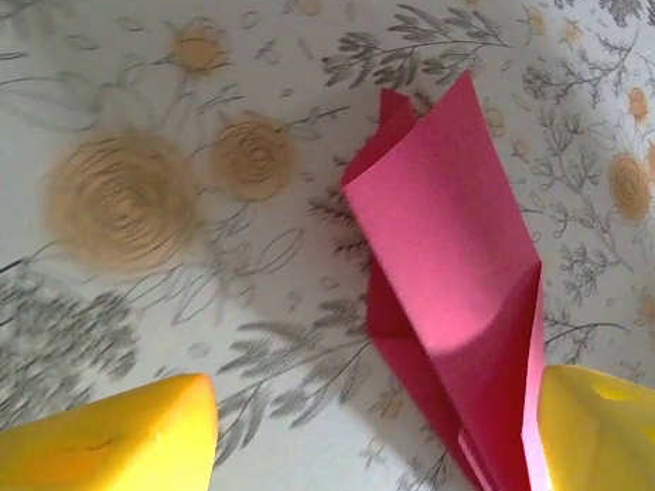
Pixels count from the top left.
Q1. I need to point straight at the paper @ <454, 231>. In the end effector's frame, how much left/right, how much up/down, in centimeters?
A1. Right by 2.9 centimeters and down by 2.5 centimeters.

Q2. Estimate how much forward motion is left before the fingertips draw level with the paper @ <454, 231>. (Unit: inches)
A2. Roughly 4.0 inches.

